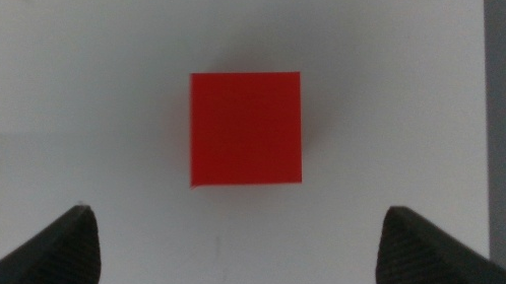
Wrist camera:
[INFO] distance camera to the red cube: 21.0 cm
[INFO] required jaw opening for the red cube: 5.0 cm
